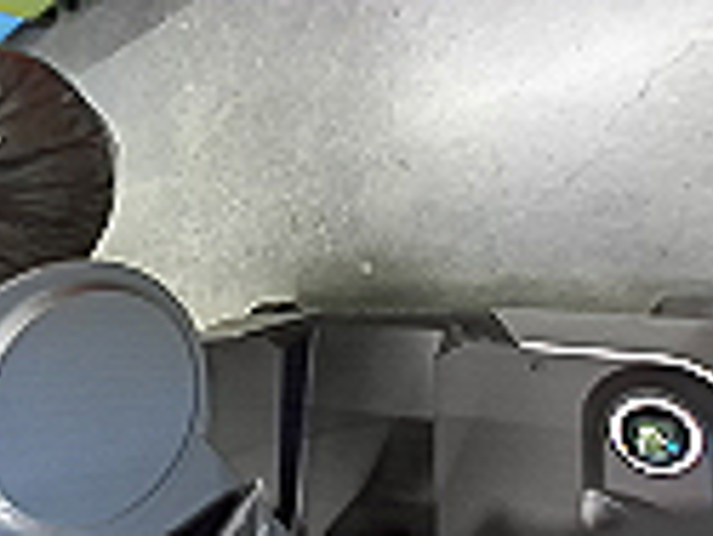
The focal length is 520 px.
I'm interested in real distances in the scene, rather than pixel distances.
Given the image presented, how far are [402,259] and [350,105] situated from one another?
0.866 ft

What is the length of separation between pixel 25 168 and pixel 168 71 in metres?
0.810

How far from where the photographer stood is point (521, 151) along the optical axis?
68.1 cm

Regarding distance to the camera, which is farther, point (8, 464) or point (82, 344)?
point (82, 344)

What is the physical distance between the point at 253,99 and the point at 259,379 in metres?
0.569

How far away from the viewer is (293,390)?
1.930 feet

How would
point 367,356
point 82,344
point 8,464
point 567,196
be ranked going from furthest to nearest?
point 567,196 → point 367,356 → point 82,344 → point 8,464

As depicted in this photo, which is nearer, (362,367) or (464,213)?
(362,367)

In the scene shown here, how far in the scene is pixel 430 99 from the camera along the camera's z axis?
75.3cm

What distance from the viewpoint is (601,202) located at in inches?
24.75

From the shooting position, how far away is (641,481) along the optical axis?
1.179 feet

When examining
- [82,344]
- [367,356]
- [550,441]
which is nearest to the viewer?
[82,344]

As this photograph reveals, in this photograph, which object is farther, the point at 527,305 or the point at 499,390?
the point at 527,305

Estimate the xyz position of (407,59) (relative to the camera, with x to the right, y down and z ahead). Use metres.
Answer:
(0.077, -0.312, 0.771)

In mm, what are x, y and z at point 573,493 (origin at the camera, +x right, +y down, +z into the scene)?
(162, 169, 386)

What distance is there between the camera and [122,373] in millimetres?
289

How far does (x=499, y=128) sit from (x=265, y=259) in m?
0.465

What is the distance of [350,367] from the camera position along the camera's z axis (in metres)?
0.572

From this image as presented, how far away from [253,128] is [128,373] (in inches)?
28.80

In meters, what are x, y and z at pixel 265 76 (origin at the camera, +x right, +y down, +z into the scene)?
(-0.164, -0.345, 0.928)

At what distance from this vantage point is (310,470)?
57.5cm

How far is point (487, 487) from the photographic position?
0.425 m

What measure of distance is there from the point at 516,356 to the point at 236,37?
826 millimetres
